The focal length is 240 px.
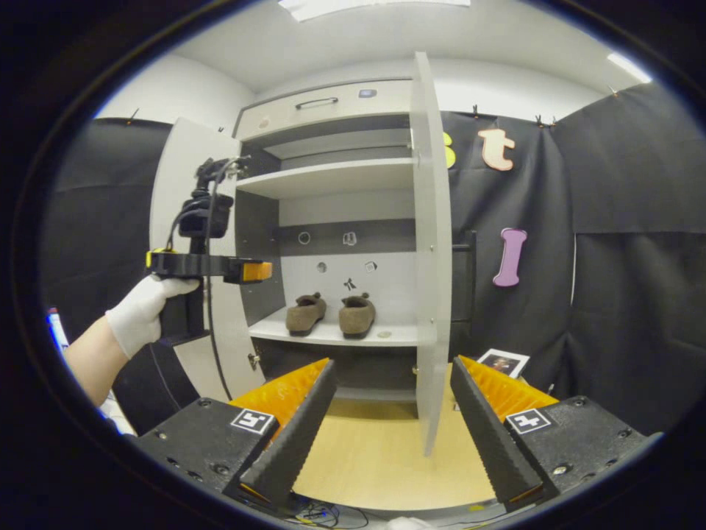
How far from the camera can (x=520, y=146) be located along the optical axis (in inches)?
31.92

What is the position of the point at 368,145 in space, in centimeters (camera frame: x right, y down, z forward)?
(3.6, -46.5, 71.3)

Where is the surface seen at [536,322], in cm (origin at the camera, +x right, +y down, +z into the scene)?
(88.7, 32.5, 86.3)

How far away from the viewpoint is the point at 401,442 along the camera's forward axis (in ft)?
1.43

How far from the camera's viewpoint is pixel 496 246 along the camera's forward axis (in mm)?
913

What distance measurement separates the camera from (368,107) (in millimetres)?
447

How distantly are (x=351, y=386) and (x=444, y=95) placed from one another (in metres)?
1.54

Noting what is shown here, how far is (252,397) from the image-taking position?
0.09 meters

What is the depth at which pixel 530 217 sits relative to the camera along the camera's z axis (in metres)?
0.84

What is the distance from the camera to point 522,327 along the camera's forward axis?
893mm

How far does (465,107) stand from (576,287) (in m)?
1.20

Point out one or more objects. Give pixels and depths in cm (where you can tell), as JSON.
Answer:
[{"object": "shoes", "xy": [357, 318], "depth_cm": 53.7}, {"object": "wooden floor", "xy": [375, 456]}, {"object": "black bar handle", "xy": [471, 279]}]

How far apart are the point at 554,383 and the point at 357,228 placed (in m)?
1.43

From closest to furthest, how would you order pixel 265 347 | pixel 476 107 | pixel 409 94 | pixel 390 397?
pixel 409 94
pixel 390 397
pixel 265 347
pixel 476 107

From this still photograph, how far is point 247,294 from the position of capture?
626 millimetres

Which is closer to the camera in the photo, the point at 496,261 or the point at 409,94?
the point at 409,94

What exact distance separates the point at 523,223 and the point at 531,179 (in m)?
0.27

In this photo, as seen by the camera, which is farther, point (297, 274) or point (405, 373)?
point (297, 274)
